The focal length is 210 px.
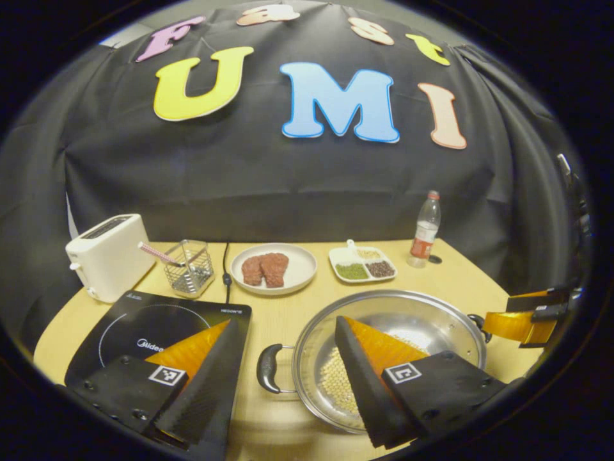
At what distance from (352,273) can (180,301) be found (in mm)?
388

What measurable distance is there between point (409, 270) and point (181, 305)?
55.8cm

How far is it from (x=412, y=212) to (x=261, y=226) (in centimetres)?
52.0

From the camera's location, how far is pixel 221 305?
309mm

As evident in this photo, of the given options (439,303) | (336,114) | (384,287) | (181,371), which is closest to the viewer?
(181,371)

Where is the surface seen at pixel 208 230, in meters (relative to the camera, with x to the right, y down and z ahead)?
(-0.319, 0.000, 0.613)

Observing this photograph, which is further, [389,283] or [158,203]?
[158,203]

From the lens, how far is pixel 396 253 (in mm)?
608

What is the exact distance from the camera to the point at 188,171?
52.7 centimetres

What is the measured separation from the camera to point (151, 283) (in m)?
0.401

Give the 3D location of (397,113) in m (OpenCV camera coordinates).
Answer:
(0.310, -0.433, 0.522)

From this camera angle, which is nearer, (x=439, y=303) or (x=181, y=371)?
(x=181, y=371)

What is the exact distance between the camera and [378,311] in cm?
31.2

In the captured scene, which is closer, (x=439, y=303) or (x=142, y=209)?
(x=439, y=303)

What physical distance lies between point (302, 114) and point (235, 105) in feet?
0.664

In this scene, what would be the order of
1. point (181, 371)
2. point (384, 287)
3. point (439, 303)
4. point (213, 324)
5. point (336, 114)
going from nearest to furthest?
point (181, 371)
point (213, 324)
point (439, 303)
point (384, 287)
point (336, 114)

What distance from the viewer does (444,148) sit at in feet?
1.888

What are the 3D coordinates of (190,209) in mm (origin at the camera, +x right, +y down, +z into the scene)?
(-371, -78, 576)

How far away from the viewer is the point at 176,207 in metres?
0.566

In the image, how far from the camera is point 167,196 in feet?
1.789

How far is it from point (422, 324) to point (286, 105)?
680 mm

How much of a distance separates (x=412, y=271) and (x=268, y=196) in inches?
19.03

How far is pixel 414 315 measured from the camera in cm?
30.3
